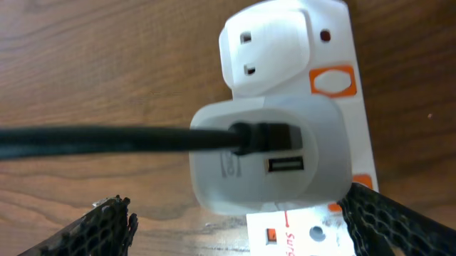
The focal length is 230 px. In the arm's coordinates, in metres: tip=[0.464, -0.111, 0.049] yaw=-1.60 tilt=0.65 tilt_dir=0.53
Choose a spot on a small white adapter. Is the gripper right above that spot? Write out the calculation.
Small white adapter: pixel (268, 181)
Where the gripper would land: (228, 209)
Gap right in the picture ~ 0.018 m
Gap up in the picture ~ 0.014 m
Picture right, in the arm's axes = (cos(yaw), sin(yaw)) = (cos(-1.60), sin(-1.60)) = (-0.029, -1.000)
Picture up, in the arm's axes = (-sin(yaw), cos(yaw)) = (1.000, -0.029)
Move = gap right * picture right + gap up * picture up = 0.018 * (-0.029, -1.000) + 0.014 * (1.000, -0.029) = (0.013, -0.018) m
Goal = tip + move = (0.464, -0.111) + (0.013, -0.018) = (0.477, -0.129) m
Distance to move = sqrt(0.013**2 + (-0.018)**2) = 0.022 m
Lined up (within 0.02 m)? 0.022 >= 0.02, so no
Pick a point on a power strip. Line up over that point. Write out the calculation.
Power strip: pixel (287, 45)
Where the gripper would land: (228, 209)
Gap right in the picture ~ 0.024 m
Gap up in the picture ~ 0.080 m
Picture right, in the arm's axes = (cos(yaw), sin(yaw)) = (cos(-1.60), sin(-1.60)) = (-0.029, -1.000)
Picture up, in the arm's axes = (-sin(yaw), cos(yaw)) = (1.000, -0.029)
Move = gap right * picture right + gap up * picture up = 0.024 * (-0.029, -1.000) + 0.080 * (1.000, -0.029) = (0.079, -0.026) m
Goal = tip + move = (0.464, -0.111) + (0.079, -0.026) = (0.543, -0.137) m
Distance to move = sqrt(0.079**2 + (-0.026)**2) = 0.083 m
Already lined up (within 0.02 m)? 0.083 >= 0.02, so no
